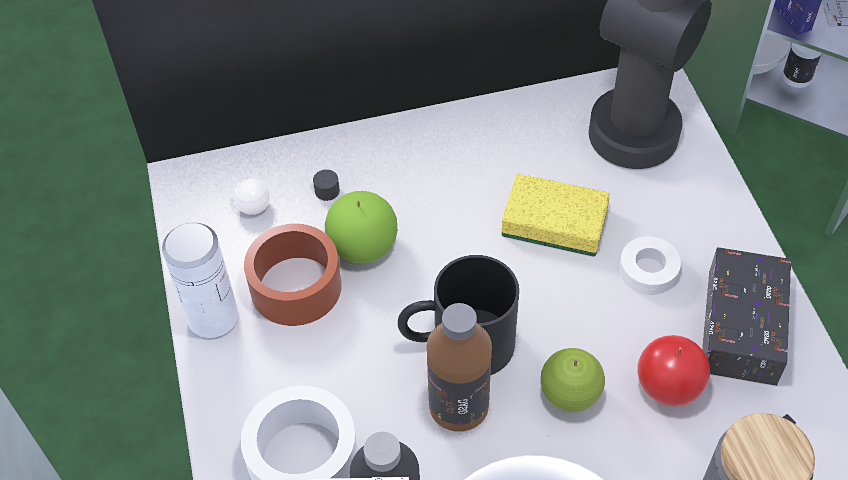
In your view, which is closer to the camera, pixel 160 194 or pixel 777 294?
pixel 777 294

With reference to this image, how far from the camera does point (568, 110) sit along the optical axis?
1341mm

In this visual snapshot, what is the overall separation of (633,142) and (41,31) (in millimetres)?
1910

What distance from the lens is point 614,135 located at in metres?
1.27

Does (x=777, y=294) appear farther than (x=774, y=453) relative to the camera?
Yes

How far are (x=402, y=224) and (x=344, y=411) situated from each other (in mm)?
262

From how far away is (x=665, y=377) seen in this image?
3.499 feet

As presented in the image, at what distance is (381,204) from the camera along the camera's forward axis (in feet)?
3.88

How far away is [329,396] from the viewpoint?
42.13 inches

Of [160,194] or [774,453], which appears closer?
[774,453]

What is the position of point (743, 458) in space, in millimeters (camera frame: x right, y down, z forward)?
(260, 178, 929)

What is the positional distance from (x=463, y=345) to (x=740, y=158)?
5.309 ft

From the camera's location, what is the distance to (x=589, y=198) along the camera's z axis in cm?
122.4

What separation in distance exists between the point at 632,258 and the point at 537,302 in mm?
110

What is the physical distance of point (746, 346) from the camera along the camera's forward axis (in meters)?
1.09

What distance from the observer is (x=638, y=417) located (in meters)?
1.10

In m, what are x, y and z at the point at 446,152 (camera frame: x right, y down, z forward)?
(0.026, -0.100, 1.307)

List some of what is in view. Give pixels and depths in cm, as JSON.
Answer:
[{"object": "cap", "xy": [326, 185], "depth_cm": 125.5}]
